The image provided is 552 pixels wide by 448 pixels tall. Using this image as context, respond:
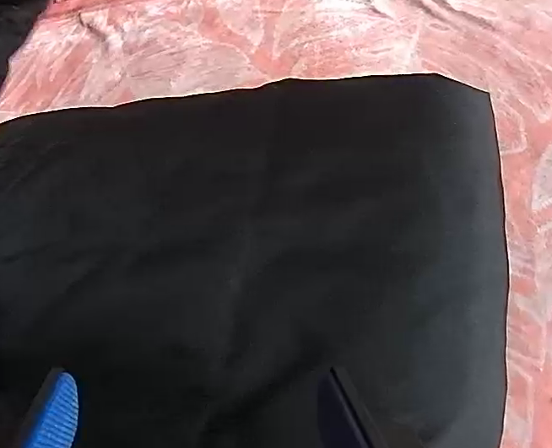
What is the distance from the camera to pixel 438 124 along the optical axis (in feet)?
0.622

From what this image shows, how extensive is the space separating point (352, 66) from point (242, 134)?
0.142 metres

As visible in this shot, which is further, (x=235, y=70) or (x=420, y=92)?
(x=235, y=70)

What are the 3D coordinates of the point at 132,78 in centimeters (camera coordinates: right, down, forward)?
(-10.8, -11.4, 38.0)

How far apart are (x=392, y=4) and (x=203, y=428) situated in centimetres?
33.0

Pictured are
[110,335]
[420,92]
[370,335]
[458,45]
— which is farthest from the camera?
[458,45]

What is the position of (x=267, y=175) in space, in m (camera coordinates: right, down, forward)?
(-0.003, -0.018, 0.196)

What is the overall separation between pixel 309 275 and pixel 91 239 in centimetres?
9.2

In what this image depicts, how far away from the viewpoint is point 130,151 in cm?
22.1

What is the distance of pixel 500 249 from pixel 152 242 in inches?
5.01

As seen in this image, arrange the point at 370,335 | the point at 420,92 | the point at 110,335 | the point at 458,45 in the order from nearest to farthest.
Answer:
the point at 370,335, the point at 110,335, the point at 420,92, the point at 458,45

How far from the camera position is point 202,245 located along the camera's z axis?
185 mm

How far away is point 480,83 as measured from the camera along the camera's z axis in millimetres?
289

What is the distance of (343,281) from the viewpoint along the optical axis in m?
0.164

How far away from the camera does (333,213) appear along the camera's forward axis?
17.9 cm

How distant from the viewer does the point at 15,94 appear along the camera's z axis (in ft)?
1.422

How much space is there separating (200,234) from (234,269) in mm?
21

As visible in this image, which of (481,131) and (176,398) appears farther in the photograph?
(481,131)

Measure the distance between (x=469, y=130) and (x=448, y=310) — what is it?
76mm

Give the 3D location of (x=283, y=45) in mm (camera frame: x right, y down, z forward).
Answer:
(8, -126, 353)

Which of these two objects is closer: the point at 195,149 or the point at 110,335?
the point at 110,335

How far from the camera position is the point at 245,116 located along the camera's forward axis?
0.216 meters

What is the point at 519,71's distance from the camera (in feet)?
0.940
